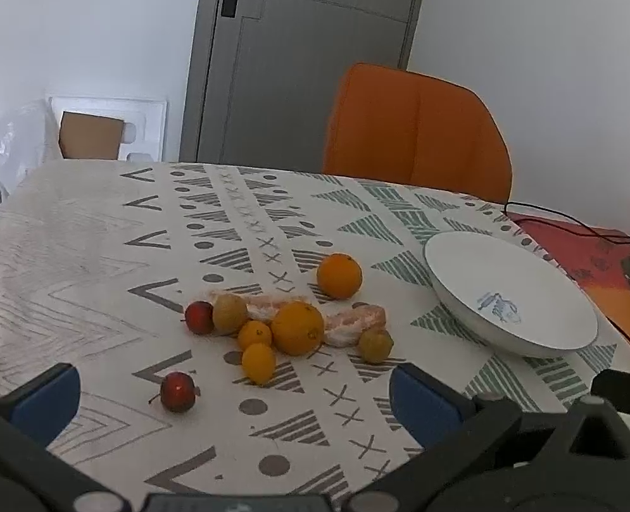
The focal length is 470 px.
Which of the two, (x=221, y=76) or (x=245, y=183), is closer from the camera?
(x=245, y=183)

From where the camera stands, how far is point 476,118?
3.368ft

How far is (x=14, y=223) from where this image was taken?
404 millimetres

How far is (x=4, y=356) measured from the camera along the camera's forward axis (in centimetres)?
26.2

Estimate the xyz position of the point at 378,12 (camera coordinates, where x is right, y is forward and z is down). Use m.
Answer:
(0.293, 1.755, -0.994)

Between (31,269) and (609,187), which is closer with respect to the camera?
(31,269)

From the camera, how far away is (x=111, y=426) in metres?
0.244

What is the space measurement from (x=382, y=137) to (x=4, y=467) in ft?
3.129

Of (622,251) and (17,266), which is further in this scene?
(622,251)

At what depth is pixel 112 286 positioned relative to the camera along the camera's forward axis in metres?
0.356

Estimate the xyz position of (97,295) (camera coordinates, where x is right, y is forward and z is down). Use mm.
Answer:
(-170, 343, 31)

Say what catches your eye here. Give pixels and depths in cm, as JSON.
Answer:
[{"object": "empty white plate", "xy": [511, 302], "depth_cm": 49.0}, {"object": "orange chair", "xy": [417, 133], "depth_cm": 101.6}]

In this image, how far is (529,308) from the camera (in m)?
0.486

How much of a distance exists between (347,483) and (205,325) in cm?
15.3

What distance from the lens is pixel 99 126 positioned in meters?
1.602

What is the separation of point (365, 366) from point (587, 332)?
0.250 metres

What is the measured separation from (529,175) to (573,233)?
0.547 meters

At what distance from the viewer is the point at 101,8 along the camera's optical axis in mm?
1427
